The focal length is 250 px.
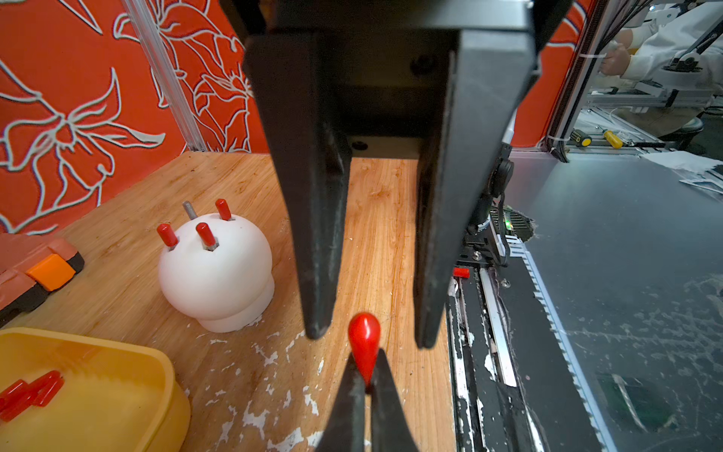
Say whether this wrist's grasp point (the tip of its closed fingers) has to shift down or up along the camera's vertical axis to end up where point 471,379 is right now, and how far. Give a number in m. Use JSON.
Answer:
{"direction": "down", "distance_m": 0.108}

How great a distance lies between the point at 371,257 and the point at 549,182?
16.83 inches

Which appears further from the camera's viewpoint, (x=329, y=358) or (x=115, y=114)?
(x=115, y=114)

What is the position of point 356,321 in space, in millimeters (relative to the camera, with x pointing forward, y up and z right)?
(79, -30, -3)

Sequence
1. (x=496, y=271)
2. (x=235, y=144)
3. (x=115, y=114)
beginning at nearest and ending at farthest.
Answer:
(x=496, y=271), (x=115, y=114), (x=235, y=144)

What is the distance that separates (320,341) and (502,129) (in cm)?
29.3

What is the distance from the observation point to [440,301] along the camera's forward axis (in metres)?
0.081

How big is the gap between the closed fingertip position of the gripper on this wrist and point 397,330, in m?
0.225

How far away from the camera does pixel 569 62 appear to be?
55.0 centimetres

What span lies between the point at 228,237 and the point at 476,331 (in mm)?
306

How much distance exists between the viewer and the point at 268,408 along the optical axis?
250 millimetres

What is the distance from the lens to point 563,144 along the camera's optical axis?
0.617 metres

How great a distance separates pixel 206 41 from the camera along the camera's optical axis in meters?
0.657

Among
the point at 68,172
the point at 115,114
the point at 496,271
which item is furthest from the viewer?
the point at 115,114

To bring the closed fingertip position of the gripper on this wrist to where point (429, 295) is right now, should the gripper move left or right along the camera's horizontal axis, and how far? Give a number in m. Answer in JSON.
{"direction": "right", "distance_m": 0.020}

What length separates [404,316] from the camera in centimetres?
31.9

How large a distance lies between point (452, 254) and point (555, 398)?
0.911ft

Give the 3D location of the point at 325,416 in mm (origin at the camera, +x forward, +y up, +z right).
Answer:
(243, -177, -39)

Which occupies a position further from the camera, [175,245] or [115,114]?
[115,114]

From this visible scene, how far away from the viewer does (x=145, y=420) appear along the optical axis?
0.804 ft

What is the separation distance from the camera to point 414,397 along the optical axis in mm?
252

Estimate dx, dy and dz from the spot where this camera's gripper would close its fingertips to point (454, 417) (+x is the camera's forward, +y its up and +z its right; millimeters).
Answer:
(144, -125, 83)

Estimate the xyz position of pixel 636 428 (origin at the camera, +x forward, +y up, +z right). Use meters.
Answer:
(0.227, -0.176, 0.243)

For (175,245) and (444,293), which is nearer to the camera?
(444,293)

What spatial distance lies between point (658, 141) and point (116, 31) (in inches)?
54.95

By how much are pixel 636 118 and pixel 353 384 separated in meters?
1.284

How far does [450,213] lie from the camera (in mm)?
76
